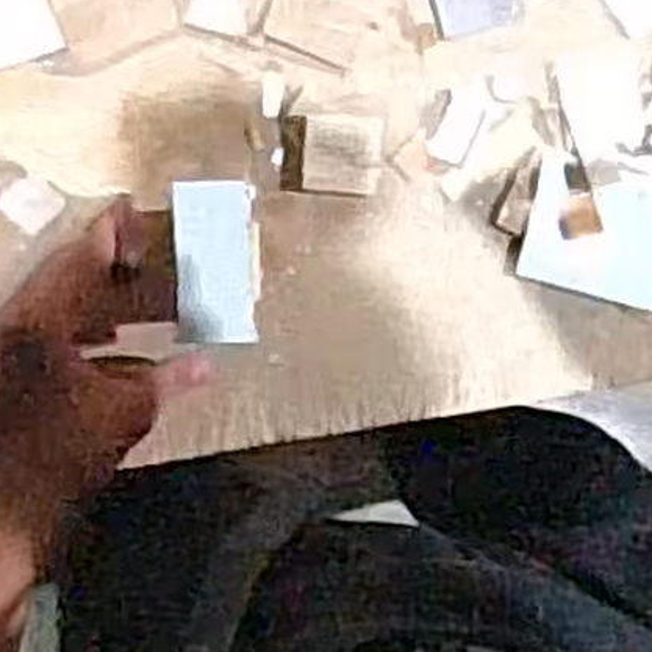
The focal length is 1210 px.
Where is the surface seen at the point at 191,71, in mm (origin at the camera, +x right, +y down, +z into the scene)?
(-74, -140, 660)

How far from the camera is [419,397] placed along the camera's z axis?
678 mm

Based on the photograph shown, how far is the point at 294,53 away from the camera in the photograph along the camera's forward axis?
64.9 centimetres

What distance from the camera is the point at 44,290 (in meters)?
0.59

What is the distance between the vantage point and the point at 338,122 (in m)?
0.65

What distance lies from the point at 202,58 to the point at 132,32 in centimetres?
4.0

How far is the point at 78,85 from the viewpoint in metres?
0.66

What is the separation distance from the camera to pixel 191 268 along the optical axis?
580mm

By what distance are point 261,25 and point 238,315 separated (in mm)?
166

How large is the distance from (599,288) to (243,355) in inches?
7.90

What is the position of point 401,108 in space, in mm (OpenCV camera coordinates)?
(41, -119, 653)

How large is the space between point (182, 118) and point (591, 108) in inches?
8.86

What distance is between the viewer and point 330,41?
2.123 ft

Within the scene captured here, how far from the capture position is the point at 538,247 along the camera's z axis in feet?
2.17

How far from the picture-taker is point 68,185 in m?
0.66

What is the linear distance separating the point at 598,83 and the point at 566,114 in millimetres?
25

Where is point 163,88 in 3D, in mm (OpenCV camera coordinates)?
(-89, -131, 661)
